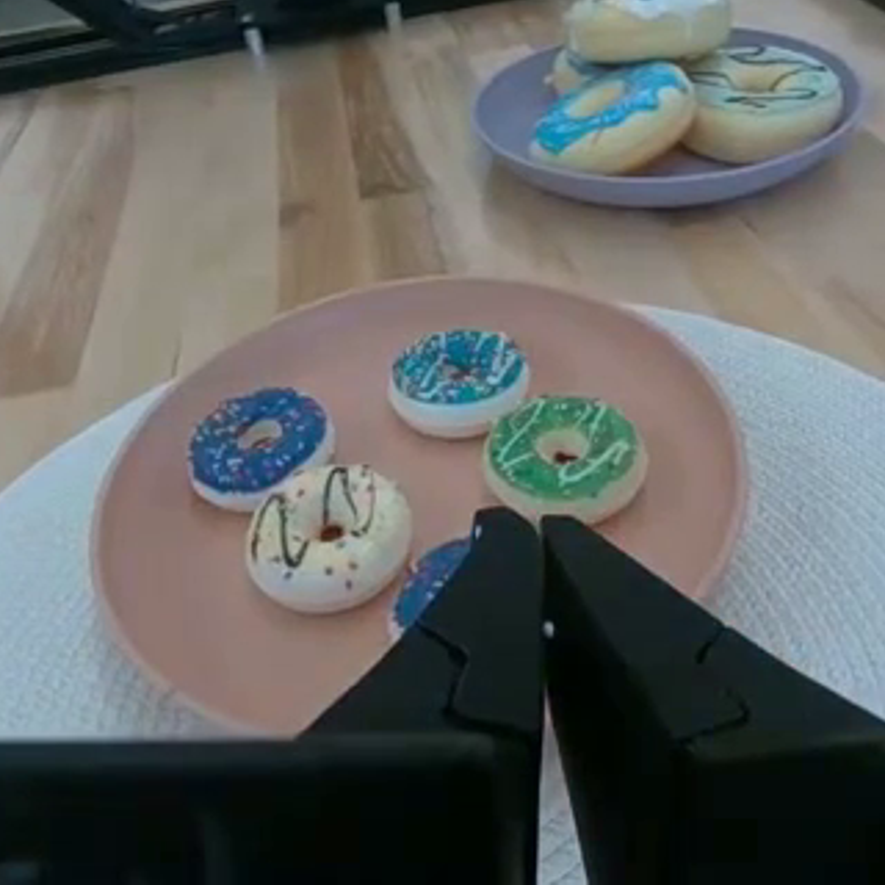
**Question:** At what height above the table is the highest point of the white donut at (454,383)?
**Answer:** About 24 millimeters

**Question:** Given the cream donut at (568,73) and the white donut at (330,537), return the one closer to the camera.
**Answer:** The white donut

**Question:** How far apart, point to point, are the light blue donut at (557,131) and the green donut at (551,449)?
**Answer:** About 200 millimeters

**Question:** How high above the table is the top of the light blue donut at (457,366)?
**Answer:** About 24 millimeters

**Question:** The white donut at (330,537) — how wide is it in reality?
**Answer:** About 49 millimeters

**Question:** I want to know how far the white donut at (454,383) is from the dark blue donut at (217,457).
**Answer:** About 83 millimeters

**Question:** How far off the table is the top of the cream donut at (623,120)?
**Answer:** About 52 millimeters

